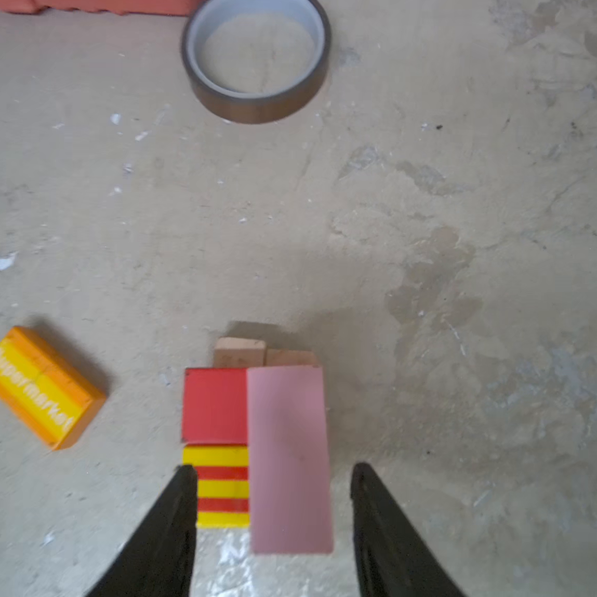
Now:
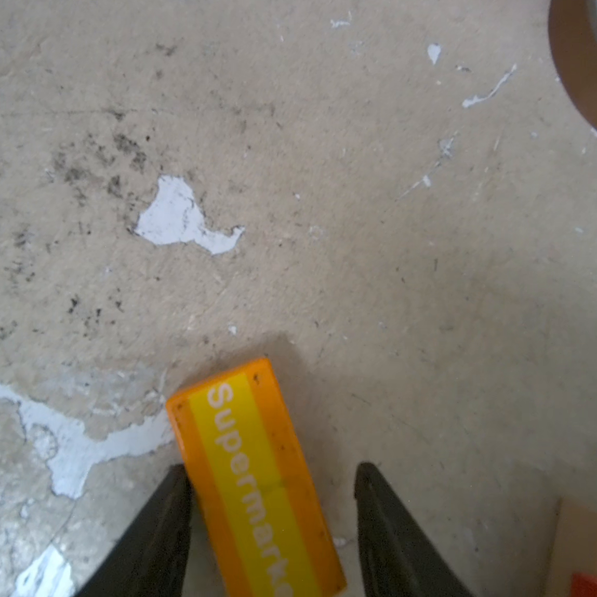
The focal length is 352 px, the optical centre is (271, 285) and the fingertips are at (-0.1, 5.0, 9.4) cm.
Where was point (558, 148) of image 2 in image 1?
[201, 139]
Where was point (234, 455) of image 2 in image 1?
[13, 375]
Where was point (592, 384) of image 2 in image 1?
[237, 269]
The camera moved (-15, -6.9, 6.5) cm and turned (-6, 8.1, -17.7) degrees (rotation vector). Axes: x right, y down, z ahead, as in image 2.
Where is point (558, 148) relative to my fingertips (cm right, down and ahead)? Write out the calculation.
Match in image 1: (201, 139)
Lens distortion: small
Without the rotation = (201, 139) rotated by (6, -8.1, 17.7) degrees = (202, 65)
Shift in x = 202 - 558 = -356 px
Pixels from centre = 202 - 271 = -69 px
Depth = (focal length × move right - pixels from centre × move ahead) / shift = (352 × (-15) - (-69) × 6.5) / (-356) = (-5280 - (-448.5)) / (-356) = -4831.5 / (-356) = 13.6 cm
Right of the camera ≈ 11.1 cm
Down from the camera ≈ -5.0 cm
Offset = (right, down, depth) - fingertips = (11.1, -5.0, 13.6) - (-0.1, 5.0, 9.4) = (11.2, -10.0, 4.2) cm
Between the fingers? no
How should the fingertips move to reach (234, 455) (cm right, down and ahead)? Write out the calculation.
Match in image 1: (13, 375)
Lens distortion: small
Without the rotation = (13, 375) rotated by (6, -8.1, 17.7) degrees = (-81, 246)
Shift in x = -81 - 234 = -315 px
Pixels from centre = -81 - 271 = -352 px
Depth = (focal length × move right - pixels from centre × move ahead) / shift = (352 × (-15) - (-352) × 6.5) / (-315) = (-5280 - (-2288)) / (-315) = -2992 / (-315) = 9.5 cm
Right of the camera ≈ -1.0 cm
Down from the camera ≈ 4.3 cm
Offset = (right, down, depth) - fingertips = (-1.0, 4.3, 9.5) - (-0.1, 5.0, 9.4) = (-0.9, -0.7, 0.1) cm
Between the fingers? yes
